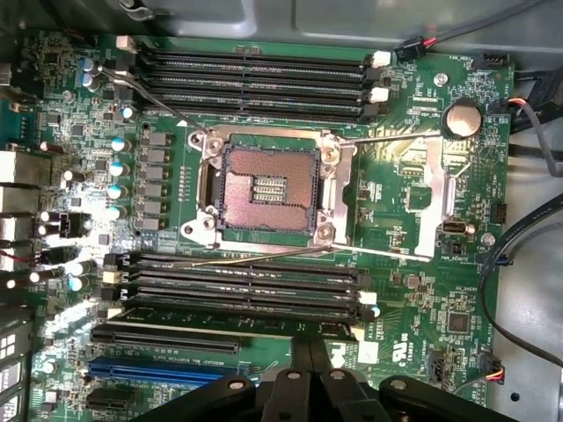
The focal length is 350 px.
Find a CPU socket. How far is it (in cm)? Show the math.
Location: (257, 186)
Endpoints: (198, 185), (341, 194)
Span in the image = sqrt((341 - 198)^2 + (194 - 185)^2) = 143 px
Actual span ≈ 8.5 cm
Distance from the camera = focal length * actual span / span in the image = 350 * 8.5 / 143 = 20.8 cm
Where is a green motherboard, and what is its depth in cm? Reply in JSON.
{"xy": [428, 331], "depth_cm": 21.1}
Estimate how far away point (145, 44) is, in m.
0.215
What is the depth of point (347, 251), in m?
0.212
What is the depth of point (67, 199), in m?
0.218
